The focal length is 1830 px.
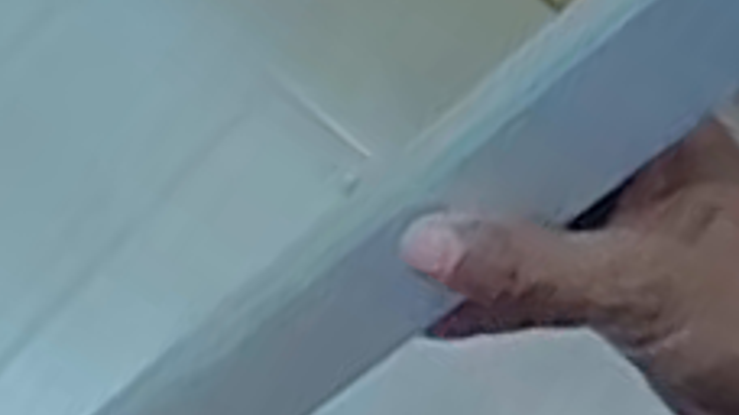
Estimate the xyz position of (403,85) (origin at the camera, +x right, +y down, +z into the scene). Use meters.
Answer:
(0.030, -0.108, 1.628)

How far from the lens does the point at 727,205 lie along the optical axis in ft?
1.66

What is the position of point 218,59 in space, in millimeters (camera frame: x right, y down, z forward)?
(-135, -132, 1632)

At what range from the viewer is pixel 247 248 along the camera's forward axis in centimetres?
164.2

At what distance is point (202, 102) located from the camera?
1635 millimetres

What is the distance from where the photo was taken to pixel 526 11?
1651mm

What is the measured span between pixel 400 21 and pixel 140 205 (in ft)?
0.93

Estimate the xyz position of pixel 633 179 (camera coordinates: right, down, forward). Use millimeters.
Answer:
(73, -8, 512)

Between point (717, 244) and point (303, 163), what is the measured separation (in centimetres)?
114.4

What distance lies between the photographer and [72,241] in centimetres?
163.1

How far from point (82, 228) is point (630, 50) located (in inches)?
47.36

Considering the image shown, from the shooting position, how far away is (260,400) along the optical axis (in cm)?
58.2

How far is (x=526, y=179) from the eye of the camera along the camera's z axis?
1.663 ft

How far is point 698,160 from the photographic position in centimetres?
51.3

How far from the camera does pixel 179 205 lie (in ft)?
5.38
